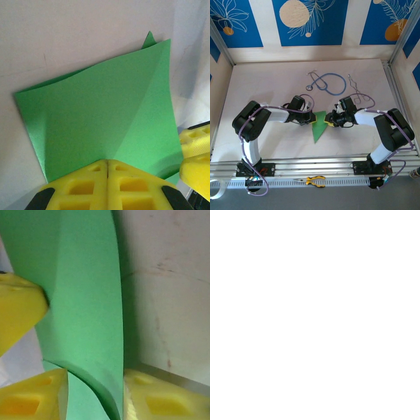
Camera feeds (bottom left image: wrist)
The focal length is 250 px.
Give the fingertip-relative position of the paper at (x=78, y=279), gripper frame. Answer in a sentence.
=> The hand-frame displacement from the fingertips to the paper at (x=78, y=279) is 0.6 cm left, 2.9 cm up and 2.9 cm forward.
